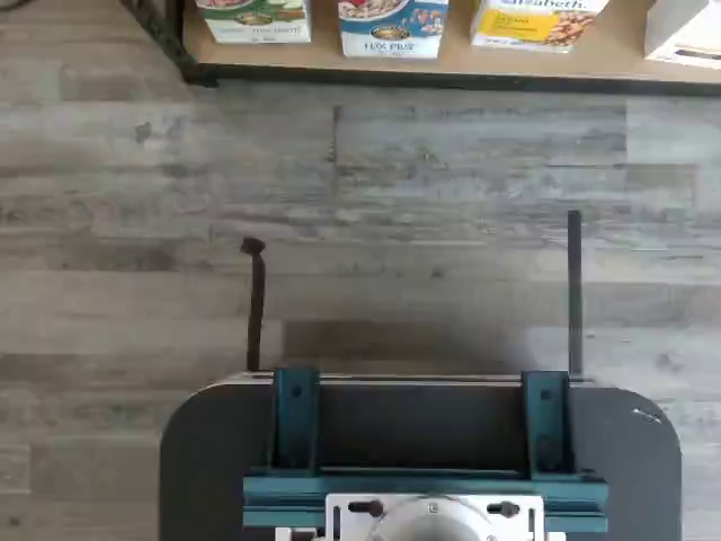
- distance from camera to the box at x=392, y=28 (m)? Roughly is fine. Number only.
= 0.82
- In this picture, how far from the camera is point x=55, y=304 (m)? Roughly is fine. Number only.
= 1.00
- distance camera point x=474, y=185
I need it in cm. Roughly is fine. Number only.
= 98
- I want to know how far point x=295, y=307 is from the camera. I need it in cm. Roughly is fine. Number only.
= 99
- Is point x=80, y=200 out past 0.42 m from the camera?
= Yes
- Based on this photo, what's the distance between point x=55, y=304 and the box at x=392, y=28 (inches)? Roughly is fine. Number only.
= 24
